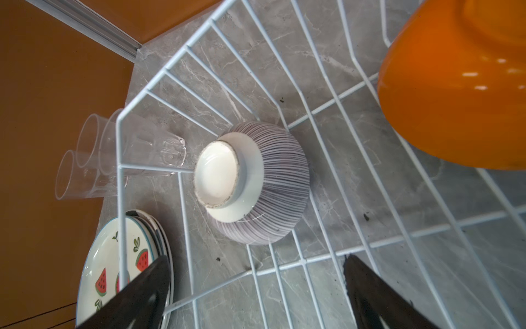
Side of the striped bowl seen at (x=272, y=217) with respect to the end effector: left or right? Answer: Right.
